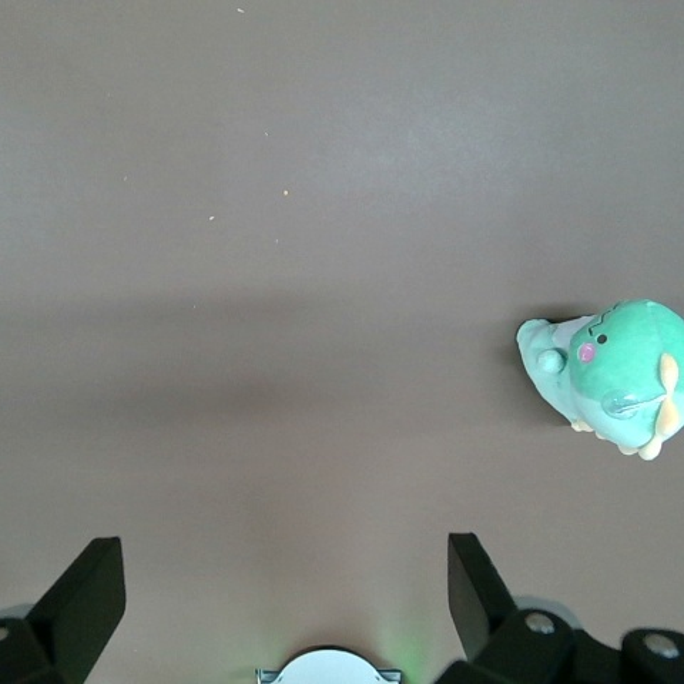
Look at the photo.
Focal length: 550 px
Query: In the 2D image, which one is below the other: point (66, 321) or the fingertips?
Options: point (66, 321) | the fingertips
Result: the fingertips
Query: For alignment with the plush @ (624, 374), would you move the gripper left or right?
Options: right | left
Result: right
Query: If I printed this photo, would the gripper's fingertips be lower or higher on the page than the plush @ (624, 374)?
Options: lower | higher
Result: lower
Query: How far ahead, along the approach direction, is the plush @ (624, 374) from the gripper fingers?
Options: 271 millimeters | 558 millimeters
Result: 271 millimeters
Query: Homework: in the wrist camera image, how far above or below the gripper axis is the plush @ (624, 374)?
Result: up: 5 millimeters
